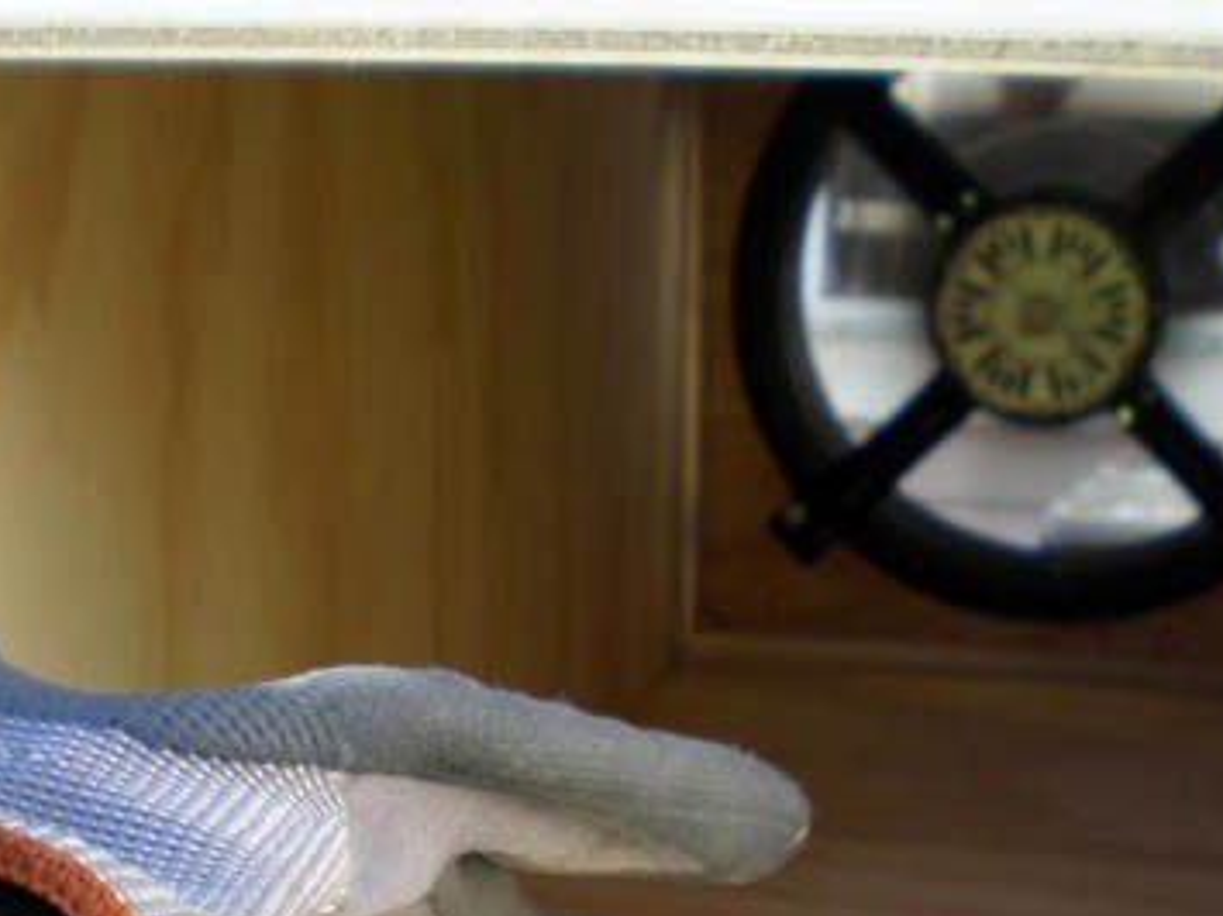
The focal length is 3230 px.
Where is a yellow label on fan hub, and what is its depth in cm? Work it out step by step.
Pixel: (1042, 311)
Endpoints: (983, 404), (1104, 222)
Apparent span = sqrt((1104 - 983)**2 + (404 - 222)**2) = 219 px
Actual span ~ 10.9 cm
Distance from the camera = focal length * actual span / apparent span = 3230 * 10.9 / 219 = 160.8 cm
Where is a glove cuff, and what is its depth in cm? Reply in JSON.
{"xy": [15, 907], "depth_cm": 68.7}
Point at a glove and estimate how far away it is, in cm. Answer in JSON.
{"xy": [294, 828], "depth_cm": 71.9}
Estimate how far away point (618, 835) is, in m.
0.775
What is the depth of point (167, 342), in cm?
103.5
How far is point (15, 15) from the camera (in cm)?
77.6
